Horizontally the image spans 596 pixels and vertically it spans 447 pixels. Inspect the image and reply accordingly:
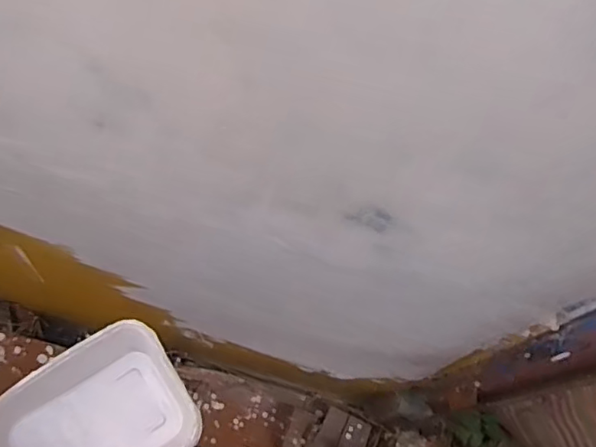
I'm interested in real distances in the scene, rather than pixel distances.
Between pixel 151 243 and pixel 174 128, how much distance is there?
1.032 feet

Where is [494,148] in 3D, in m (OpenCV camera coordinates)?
(0.157, -0.064, 0.514)

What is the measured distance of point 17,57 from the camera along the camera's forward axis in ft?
1.599

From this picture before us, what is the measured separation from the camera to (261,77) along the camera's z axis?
466 mm

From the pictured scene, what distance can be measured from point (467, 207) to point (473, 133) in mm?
140

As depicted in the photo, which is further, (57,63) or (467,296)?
(467,296)

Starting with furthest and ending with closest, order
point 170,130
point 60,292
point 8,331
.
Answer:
1. point 8,331
2. point 60,292
3. point 170,130

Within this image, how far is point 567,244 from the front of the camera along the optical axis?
0.664m

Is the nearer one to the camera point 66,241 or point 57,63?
point 57,63

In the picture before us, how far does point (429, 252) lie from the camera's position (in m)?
0.713

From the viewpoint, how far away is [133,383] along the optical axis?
0.510m

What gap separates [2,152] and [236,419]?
0.993 meters

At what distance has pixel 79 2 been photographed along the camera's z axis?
412mm

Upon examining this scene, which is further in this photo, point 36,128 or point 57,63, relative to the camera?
point 36,128

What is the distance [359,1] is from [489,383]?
747 mm

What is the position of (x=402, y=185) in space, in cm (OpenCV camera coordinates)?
(9.7, -3.8, 59.3)

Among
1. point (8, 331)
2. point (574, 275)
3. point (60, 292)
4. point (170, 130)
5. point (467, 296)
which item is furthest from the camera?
point (8, 331)

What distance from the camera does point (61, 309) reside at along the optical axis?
47.89 inches

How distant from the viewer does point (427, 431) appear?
149.4 cm

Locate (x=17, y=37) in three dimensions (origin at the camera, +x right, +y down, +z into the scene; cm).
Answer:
(-25.3, -16.9, 46.5)

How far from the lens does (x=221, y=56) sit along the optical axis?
0.451 m

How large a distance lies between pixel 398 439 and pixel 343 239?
0.913 metres

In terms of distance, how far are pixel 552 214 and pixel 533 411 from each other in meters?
0.939
